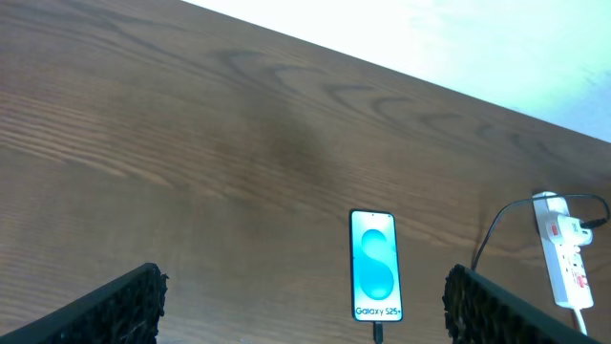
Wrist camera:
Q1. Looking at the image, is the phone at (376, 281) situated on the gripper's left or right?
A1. Right.

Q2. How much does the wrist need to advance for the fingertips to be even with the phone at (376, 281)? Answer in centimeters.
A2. 26.5 cm.

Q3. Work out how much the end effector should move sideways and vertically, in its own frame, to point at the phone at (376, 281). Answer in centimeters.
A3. 10.1 cm right; 26.9 cm down.

